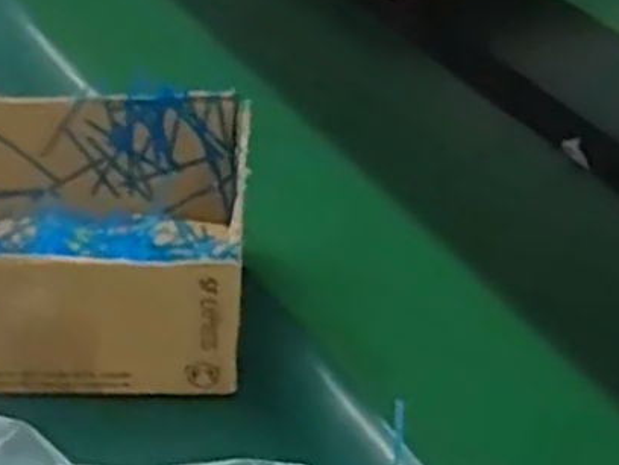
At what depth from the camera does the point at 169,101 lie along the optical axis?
61.1 cm

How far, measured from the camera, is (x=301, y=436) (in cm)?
55.7

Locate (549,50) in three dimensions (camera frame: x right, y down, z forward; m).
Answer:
(0.268, -0.202, 1.168)

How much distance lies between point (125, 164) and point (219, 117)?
66 millimetres

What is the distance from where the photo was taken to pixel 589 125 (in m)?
1.161

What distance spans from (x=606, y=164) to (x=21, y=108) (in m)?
0.697

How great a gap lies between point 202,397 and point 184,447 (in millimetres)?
32

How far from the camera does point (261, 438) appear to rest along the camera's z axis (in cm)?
55.9

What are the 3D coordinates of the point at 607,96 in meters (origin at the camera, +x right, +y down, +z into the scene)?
(0.327, -0.149, 1.147)

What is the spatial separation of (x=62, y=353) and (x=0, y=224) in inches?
5.50

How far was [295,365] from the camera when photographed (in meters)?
0.587

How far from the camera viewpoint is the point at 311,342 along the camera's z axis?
59.6 centimetres

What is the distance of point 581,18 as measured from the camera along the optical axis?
3.785 ft

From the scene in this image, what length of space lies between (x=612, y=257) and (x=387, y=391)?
0.536 m

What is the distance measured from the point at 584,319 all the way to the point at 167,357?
0.615 meters

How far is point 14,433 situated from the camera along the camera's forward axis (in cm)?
51.9

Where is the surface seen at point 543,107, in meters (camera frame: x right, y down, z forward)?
(0.268, -0.143, 1.196)

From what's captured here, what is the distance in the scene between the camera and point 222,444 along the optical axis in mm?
558
